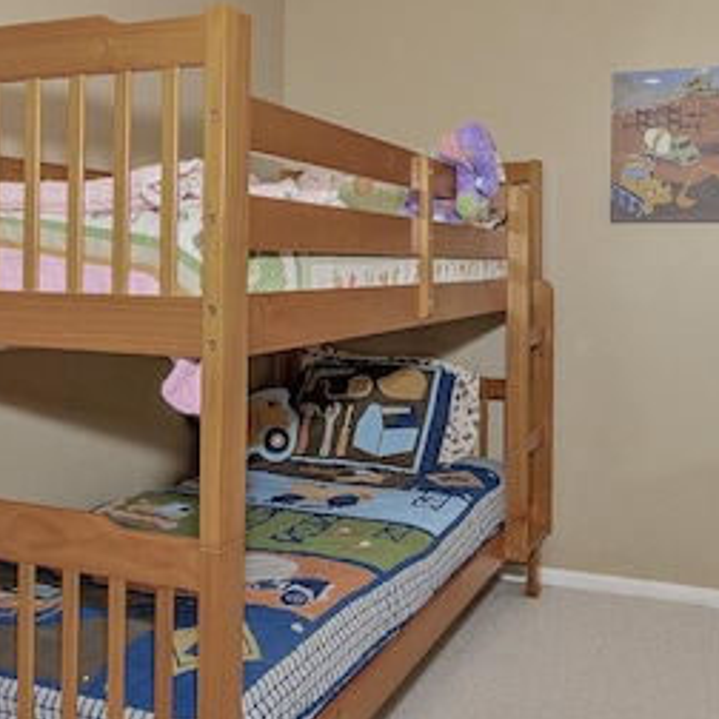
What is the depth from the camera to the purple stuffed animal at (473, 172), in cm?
241.0
